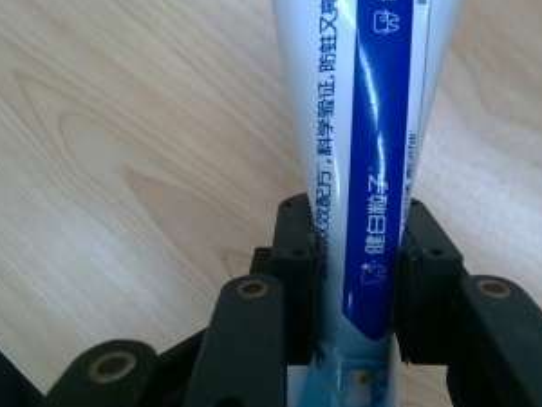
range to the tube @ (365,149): 2.9 in
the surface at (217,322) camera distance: 2.5 in
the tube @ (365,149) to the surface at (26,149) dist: 7.1 in
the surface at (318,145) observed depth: 3.1 in
